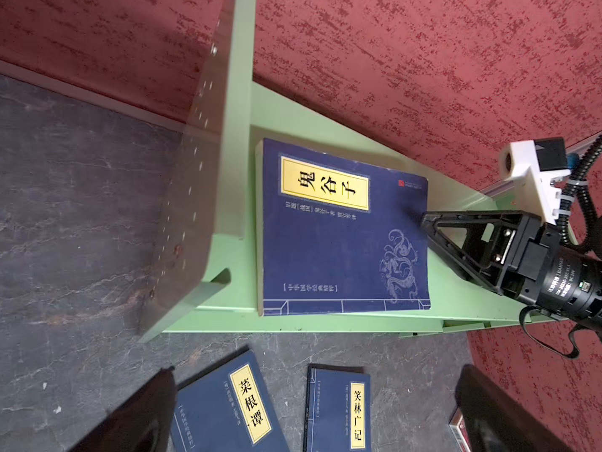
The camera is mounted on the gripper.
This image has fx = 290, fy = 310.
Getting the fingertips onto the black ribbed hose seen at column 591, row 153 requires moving 24.9 cm to the right, 2.3 cm up and 18.8 cm forward.
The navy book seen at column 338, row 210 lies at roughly 24.8 cm from the camera.
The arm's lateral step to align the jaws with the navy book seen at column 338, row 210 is 2.1 cm to the right.
